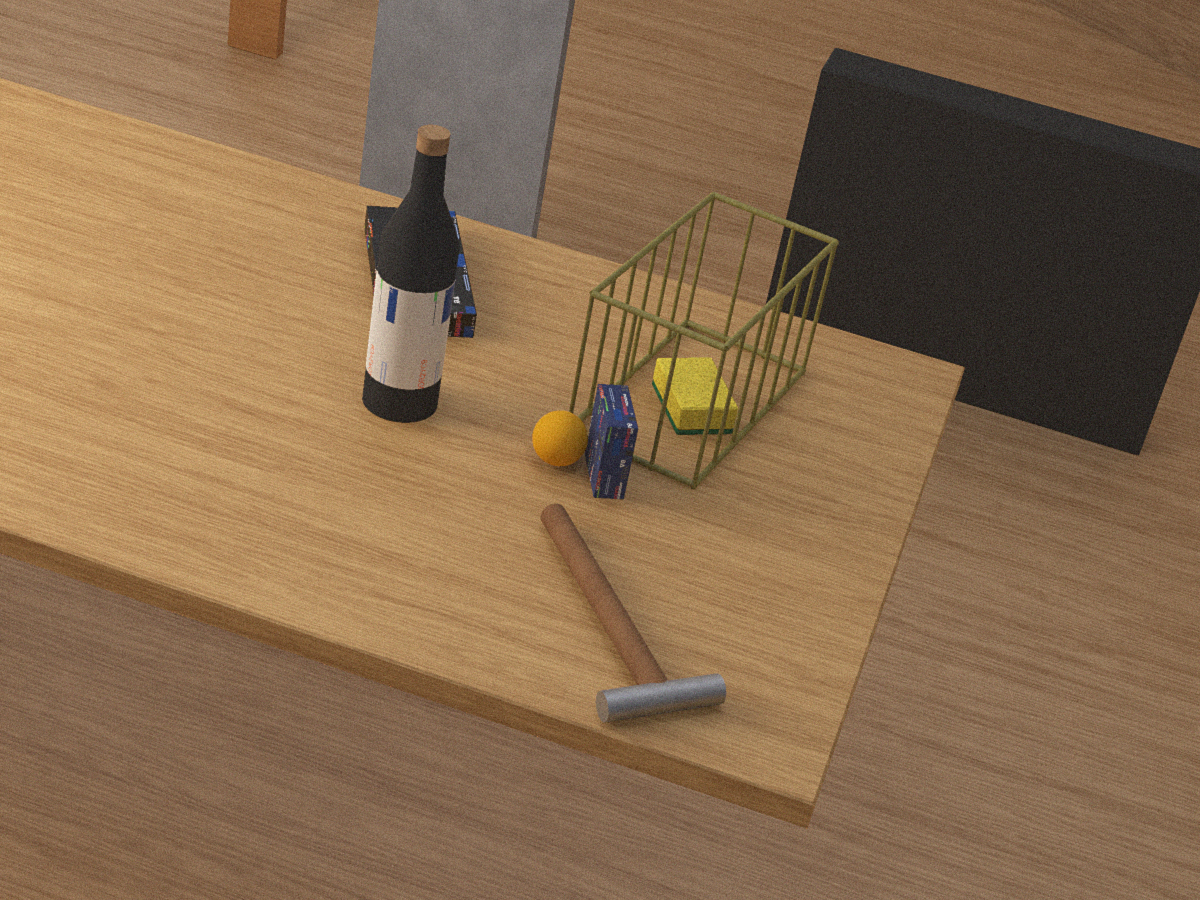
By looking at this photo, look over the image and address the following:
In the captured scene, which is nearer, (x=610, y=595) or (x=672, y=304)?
(x=610, y=595)

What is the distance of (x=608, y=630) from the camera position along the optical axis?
1.856m

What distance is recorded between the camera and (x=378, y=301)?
2035 mm

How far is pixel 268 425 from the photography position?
2.053m

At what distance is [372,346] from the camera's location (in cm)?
206.5

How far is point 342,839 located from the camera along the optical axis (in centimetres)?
254.7

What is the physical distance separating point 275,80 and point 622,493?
2.393 meters

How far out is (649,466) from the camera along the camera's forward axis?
209.0 cm

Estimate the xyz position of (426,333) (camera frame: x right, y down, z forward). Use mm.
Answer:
(-167, -112, 2039)

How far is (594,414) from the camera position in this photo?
6.756ft

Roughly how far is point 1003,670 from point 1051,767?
0.198 metres

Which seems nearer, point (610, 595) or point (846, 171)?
point (610, 595)

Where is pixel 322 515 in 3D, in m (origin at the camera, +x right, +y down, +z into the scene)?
(-0.256, 0.060, 1.949)

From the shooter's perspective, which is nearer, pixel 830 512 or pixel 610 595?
pixel 610 595

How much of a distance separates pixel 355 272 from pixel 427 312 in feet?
1.036

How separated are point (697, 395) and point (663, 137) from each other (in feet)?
7.191

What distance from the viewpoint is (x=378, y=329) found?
204.7 cm
